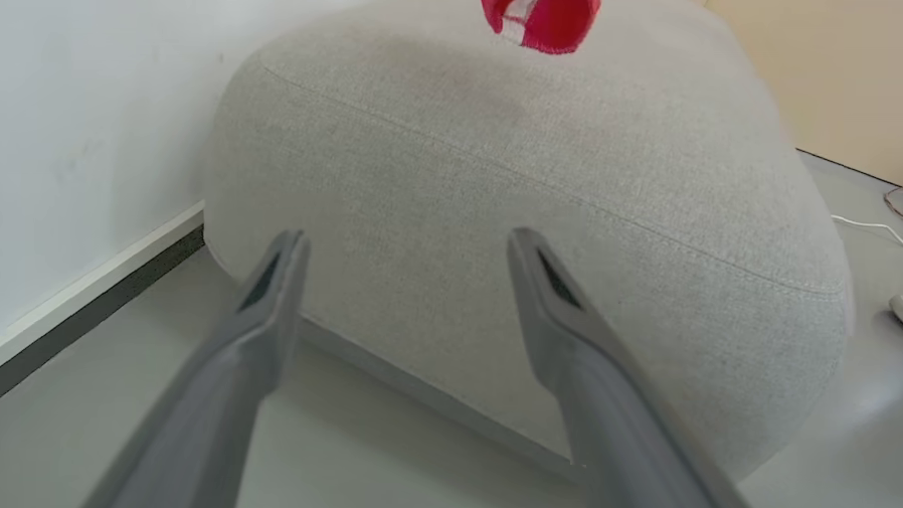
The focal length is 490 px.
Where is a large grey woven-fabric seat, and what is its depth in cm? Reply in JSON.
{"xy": [413, 136], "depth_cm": 38.2}
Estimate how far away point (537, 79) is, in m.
0.43
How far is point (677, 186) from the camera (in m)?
0.36
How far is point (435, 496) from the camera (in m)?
0.48
